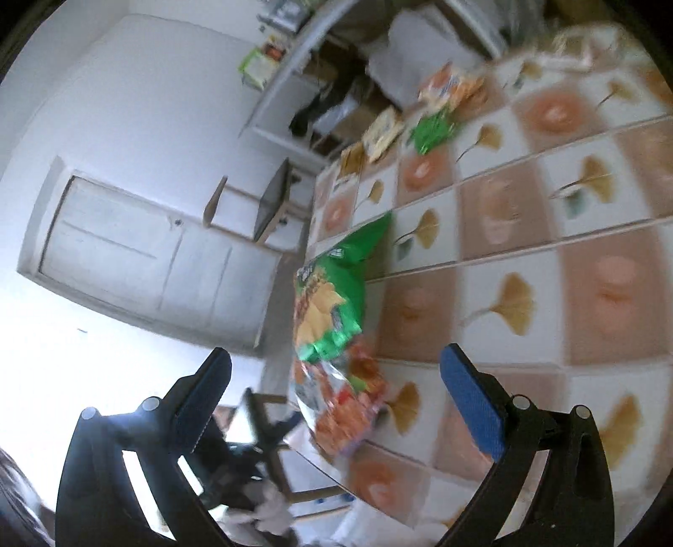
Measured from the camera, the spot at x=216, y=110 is 150.8 cm away.
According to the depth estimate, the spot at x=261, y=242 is 130.4 cm from the camera.
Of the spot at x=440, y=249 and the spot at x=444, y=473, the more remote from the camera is the spot at x=440, y=249.
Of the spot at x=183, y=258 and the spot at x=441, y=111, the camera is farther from the spot at x=183, y=258.
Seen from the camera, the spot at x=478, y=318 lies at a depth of 19.2 cm.
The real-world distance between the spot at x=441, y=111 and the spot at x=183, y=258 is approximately 182.2 cm.
